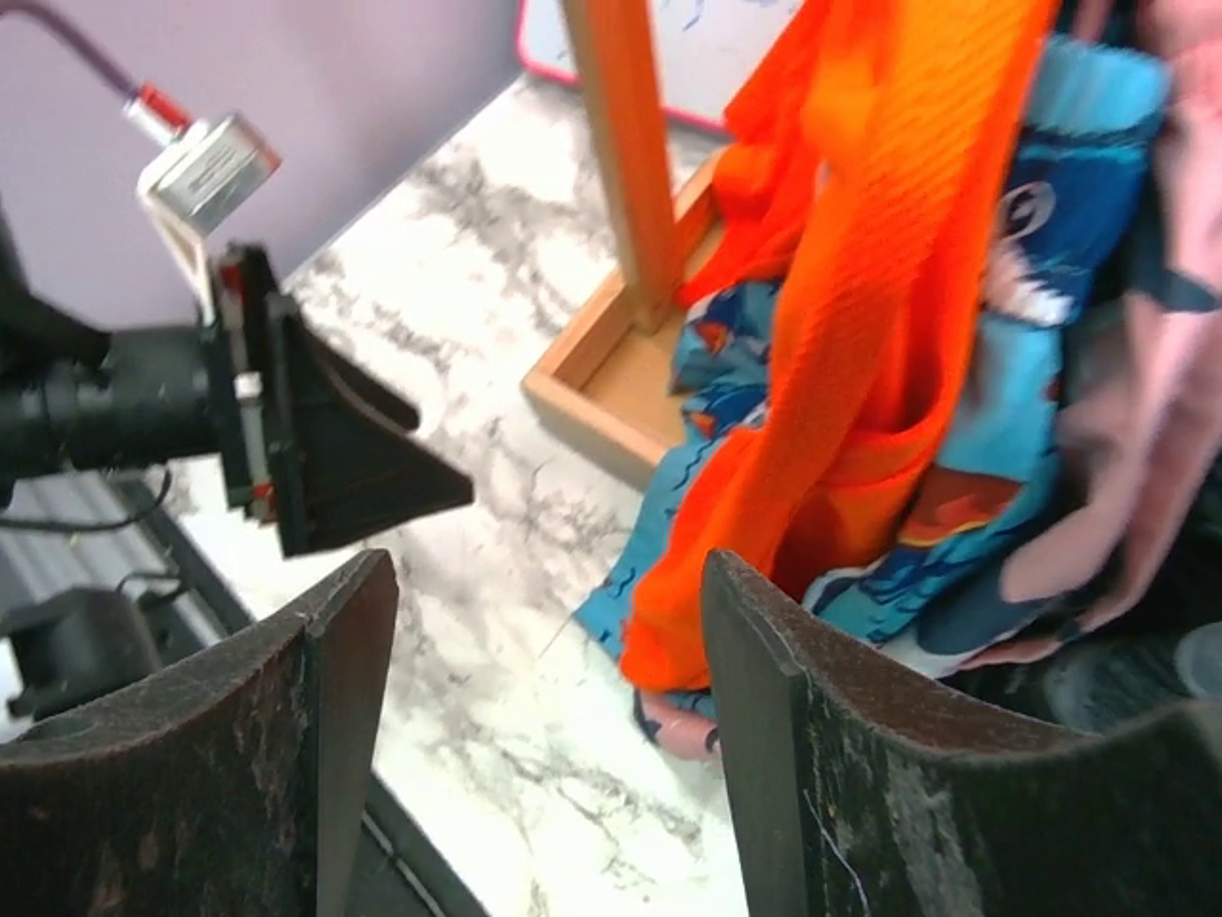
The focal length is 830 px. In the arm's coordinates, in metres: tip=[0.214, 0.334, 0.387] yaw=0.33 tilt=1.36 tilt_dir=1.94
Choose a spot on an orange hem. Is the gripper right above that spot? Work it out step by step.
Orange hem: at (671, 640)
Where the gripper would land: (704, 794)
Gap right in the picture ≈ -0.003 m
Gap up in the picture ≈ 0.056 m
Picture right, in the arm's axes = (cos(yaw), sin(yaw)) = (cos(0.33), sin(0.33)) = (0.946, 0.324)
Picture up, in the arm's axes = (-sin(yaw), cos(yaw)) = (-0.324, 0.946)
Move = gap right × picture right + gap up × picture up = -0.003 × (0.946, 0.324) + 0.056 × (-0.324, 0.946) = (-0.021, 0.052) m
Goal = tip + move = (0.214, 0.334) + (-0.021, 0.052) = (0.193, 0.386) m
Distance to move = √((-0.021)² + 0.052²) = 0.056 m
Lined up (within 0.02 m)? 0.056 ≥ 0.02, so no
